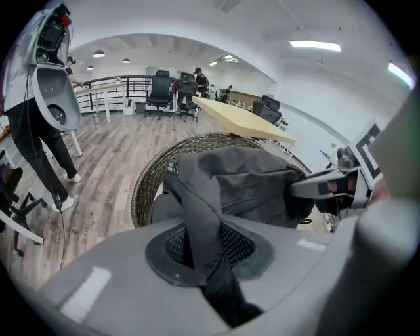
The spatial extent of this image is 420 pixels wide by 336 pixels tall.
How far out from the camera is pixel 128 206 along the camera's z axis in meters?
0.638

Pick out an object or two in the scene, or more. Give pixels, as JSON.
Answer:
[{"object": "bag", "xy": [253, 186]}, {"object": "broad grey-black strap", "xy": [202, 226]}]

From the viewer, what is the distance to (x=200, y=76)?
110.65 inches

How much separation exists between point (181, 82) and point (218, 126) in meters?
1.482

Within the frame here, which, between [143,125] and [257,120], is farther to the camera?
[143,125]

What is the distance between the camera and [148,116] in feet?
6.964

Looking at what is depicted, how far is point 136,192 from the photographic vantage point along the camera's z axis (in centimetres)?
23.0

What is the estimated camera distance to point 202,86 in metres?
3.044

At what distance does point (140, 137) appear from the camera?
1.387 m

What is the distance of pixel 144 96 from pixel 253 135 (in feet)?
10.674

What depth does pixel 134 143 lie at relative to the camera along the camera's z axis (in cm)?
123.8

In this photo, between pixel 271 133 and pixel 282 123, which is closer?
pixel 271 133

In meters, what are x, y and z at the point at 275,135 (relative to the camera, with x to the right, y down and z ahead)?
(0.346, -0.158, 0.433)

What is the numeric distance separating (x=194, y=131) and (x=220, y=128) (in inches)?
37.75

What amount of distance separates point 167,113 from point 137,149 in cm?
201.5

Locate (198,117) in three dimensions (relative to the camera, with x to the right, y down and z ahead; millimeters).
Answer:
(-263, -1602, 3000)

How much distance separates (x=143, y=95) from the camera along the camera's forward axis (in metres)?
2.161

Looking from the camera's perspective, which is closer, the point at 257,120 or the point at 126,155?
the point at 257,120
